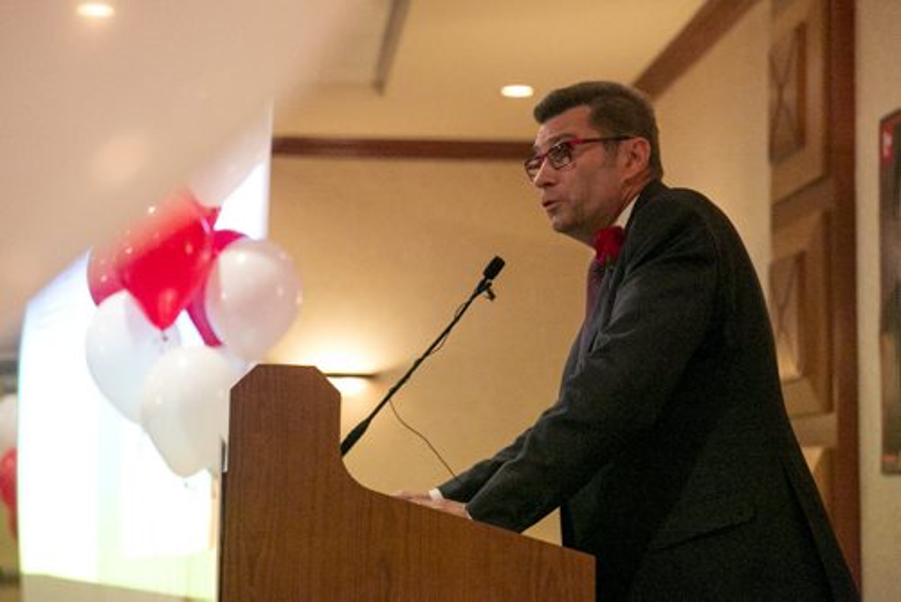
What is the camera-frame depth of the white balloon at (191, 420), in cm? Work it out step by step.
Edges: (191, 345), (191, 476)
Real span across the view ≈ 30.5 cm
Span in pixels = 476 − 345 = 131 px
Focal length ≈ 2620 px
Distance from the camera = focal length × real span / span in pixels = 2620 × 30.5 / 131 = 610.0 cm
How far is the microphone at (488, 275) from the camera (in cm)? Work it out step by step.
Edges: (501, 257), (485, 296)
Real span across the view ≈ 5.3 cm
Span in pixels = √((501 − 485)² + (296 − 257)²) = 42 px
Distance from the camera = focal length × real span / span in pixels = 2620 × 5.3 / 42 = 330.6 cm
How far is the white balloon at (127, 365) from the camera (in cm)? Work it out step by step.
Edges: (173, 325), (125, 417)
Real span across the view ≈ 21.9 cm
Span in pixels = √((173 − 125)² + (417 − 325)²) = 104 px
Distance from the camera = focal length × real span / span in pixels = 2620 × 21.9 / 104 = 551.7 cm
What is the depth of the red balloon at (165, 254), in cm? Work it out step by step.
Edges: (214, 207), (144, 316)
Real span across the view ≈ 28.0 cm
Span in pixels = √((214 − 144)² + (316 − 207)²) = 130 px
Distance from the camera = focal length × real span / span in pixels = 2620 × 28.0 / 130 = 564.3 cm
